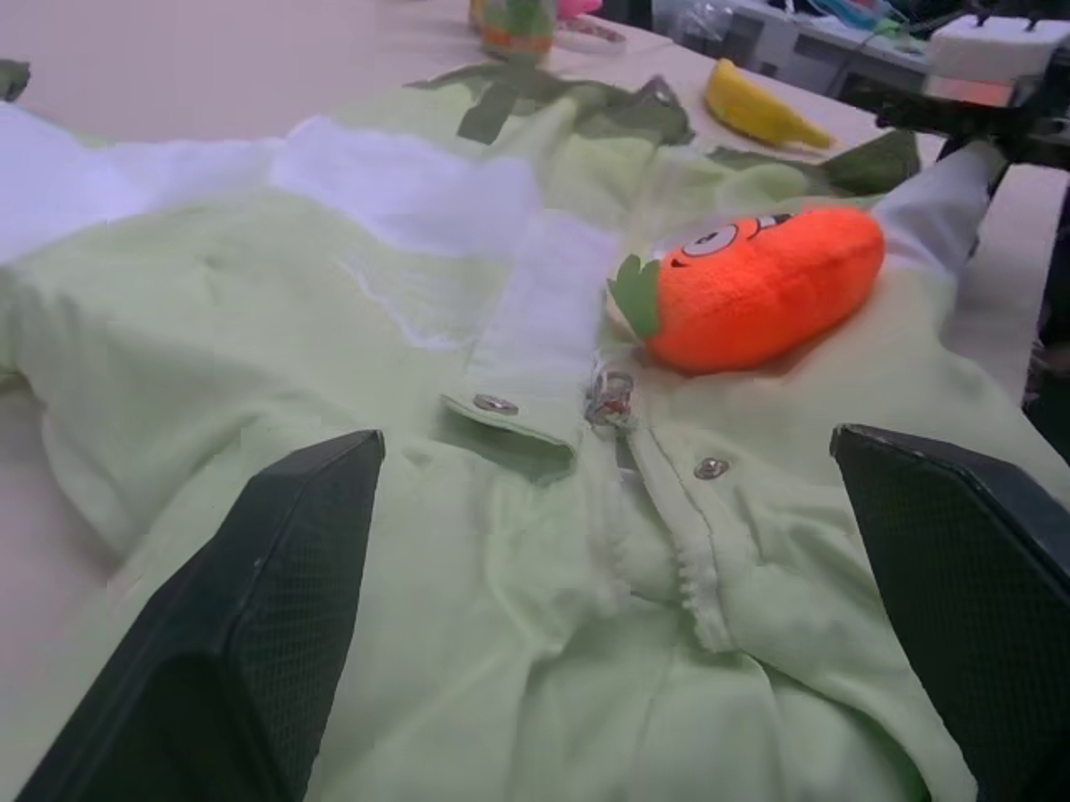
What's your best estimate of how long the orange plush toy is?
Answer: About 9.3cm
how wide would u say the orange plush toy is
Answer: About 4.9cm
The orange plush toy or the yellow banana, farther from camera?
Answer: The yellow banana
